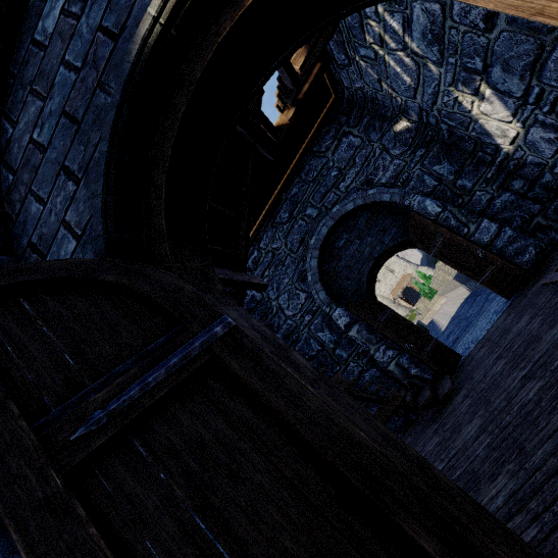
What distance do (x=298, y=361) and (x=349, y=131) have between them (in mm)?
8125

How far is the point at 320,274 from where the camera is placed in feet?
27.6

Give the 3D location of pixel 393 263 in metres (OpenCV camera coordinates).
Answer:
(23.21, -2.93, 66.66)

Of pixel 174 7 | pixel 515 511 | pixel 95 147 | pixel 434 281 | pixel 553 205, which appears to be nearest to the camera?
pixel 174 7

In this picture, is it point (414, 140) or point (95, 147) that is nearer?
point (95, 147)

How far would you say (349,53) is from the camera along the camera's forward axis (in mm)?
6567

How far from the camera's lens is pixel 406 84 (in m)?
6.37

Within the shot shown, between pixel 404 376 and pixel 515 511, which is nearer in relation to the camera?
pixel 515 511

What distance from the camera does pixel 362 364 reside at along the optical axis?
7733 mm

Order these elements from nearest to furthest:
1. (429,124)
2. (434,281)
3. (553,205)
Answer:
(553,205), (429,124), (434,281)

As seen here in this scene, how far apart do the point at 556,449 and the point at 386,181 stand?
662 centimetres

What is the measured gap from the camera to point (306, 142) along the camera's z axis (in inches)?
340

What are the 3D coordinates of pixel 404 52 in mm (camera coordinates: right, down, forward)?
(2085, -3744, 5592)

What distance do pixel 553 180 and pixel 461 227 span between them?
5.58 ft

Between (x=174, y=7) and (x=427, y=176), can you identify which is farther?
(x=427, y=176)

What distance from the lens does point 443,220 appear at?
711 cm

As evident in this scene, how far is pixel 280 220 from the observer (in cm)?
891

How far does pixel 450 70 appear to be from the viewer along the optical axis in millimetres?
5343

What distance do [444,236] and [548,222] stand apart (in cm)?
185

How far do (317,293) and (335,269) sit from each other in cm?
87

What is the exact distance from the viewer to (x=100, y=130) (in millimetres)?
1691

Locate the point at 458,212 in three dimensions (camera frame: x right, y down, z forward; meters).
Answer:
(3.78, -1.38, 6.97)

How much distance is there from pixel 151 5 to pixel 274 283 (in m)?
7.53
